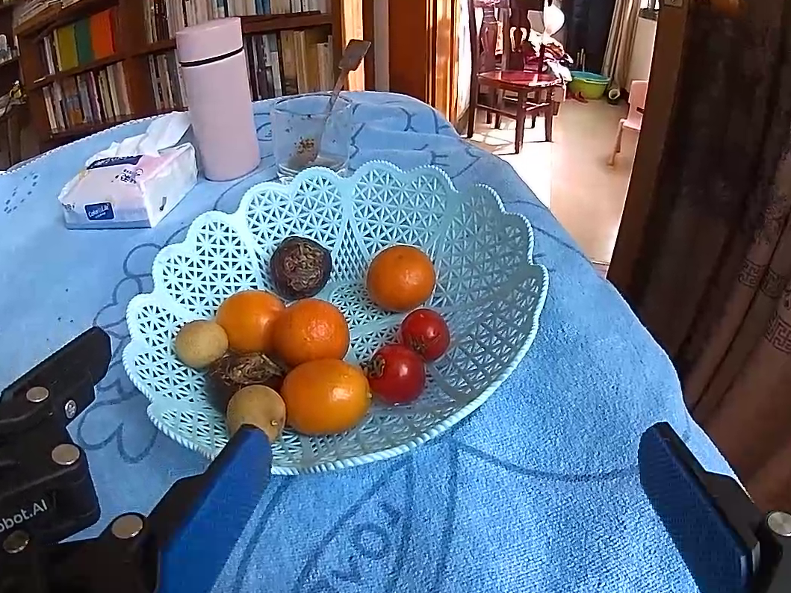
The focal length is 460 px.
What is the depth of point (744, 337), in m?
0.766
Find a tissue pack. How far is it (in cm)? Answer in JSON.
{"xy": [121, 190], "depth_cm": 31.6}
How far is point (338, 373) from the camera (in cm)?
19.6
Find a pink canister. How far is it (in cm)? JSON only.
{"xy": [213, 58], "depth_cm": 32.9}
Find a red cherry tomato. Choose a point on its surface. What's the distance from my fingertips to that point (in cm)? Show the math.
Where the fingertips would meet: pixel (454, 426), depth ~ 12.9 cm
Red cherry tomato: pixel (424, 331), depth ~ 22.6 cm
Ahead = object depth - fingertip depth = 22.6 - 12.9 = 9.7 cm
Right of the fingertips ~ -1.4 cm
Down from the fingertips ~ -2.1 cm
Straight-line distance = sqrt(ahead**2 + right**2 + down**2) = sqrt(9.7**2 + (-1.4)**2 + (-2.1)**2) = 10.0 cm
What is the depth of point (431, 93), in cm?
132.3
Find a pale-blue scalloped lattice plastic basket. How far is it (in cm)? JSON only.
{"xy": [491, 284], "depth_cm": 24.9}
